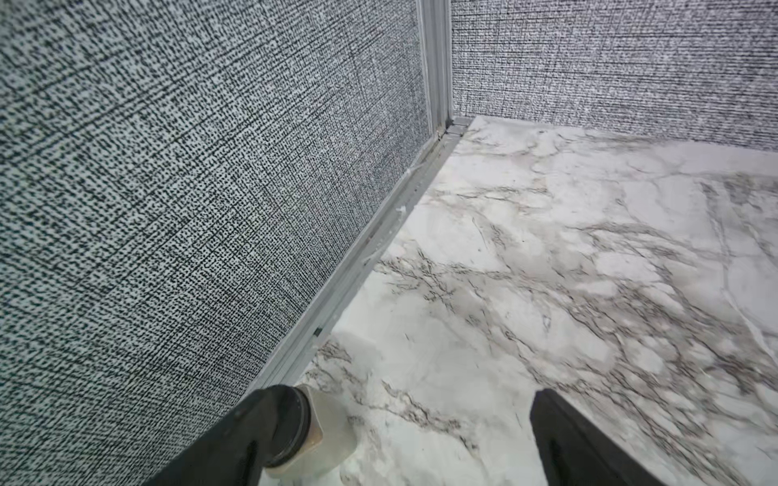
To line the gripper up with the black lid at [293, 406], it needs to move 6.7 cm left.
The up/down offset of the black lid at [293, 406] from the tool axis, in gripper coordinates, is 7.3 cm down.
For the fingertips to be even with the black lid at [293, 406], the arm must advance 4.9 cm.
